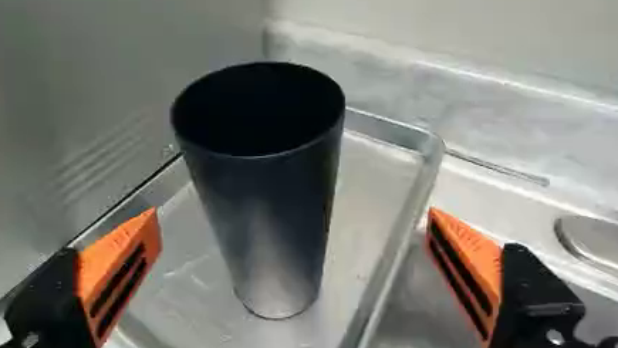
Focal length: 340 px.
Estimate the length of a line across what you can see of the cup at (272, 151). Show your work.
True span ≈ 15.7 cm
Edges: (241, 65), (320, 281)
Span in pixels = √((320 − 241)² + (281 − 65)²) = 230 px
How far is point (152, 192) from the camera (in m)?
0.320
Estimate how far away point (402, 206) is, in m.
0.323
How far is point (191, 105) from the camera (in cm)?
18.2
